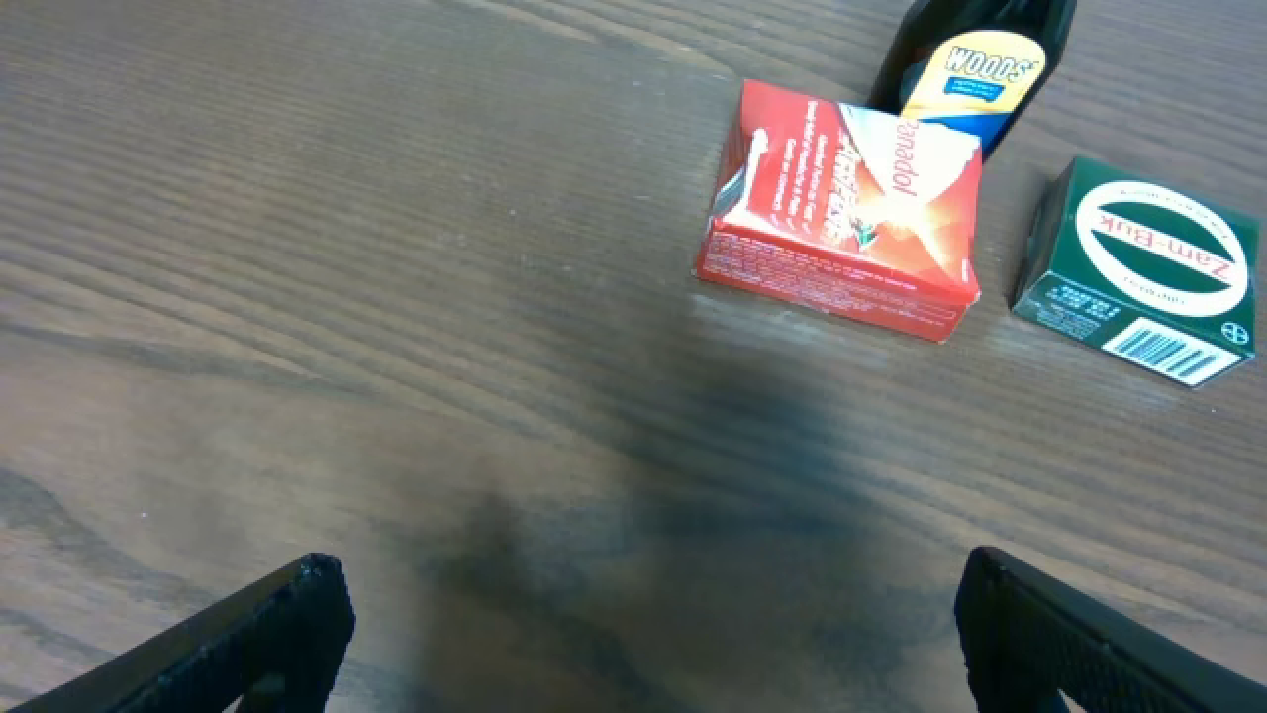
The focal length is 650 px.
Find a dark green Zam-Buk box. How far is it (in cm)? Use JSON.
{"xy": [1137, 276], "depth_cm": 20.6}
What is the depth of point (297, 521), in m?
0.18
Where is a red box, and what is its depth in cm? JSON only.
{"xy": [842, 220], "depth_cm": 19.9}
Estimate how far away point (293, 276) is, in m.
0.21
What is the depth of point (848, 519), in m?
0.19
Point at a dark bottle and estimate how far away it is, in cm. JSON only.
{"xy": [978, 48], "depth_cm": 20.1}
